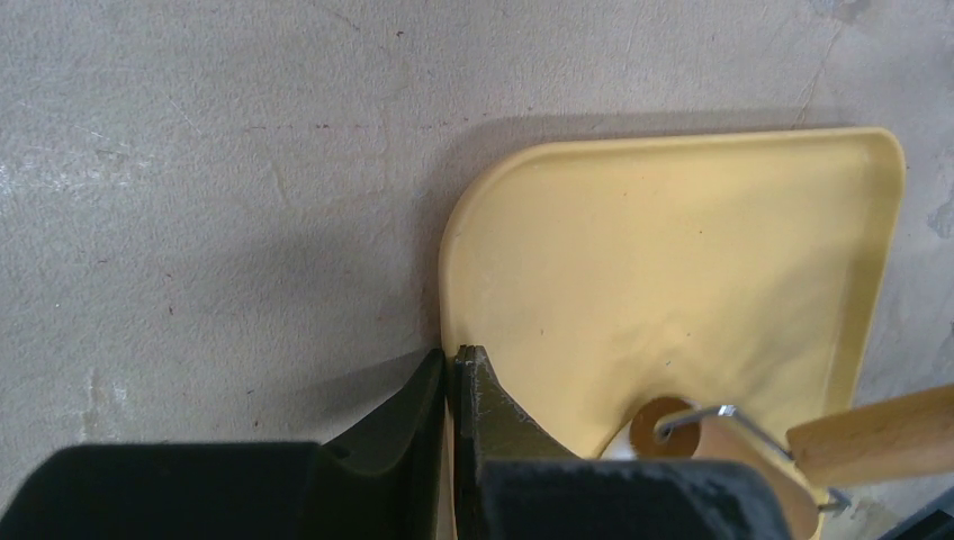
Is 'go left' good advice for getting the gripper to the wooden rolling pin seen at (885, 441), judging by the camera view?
No
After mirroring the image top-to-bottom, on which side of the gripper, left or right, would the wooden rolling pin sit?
Right
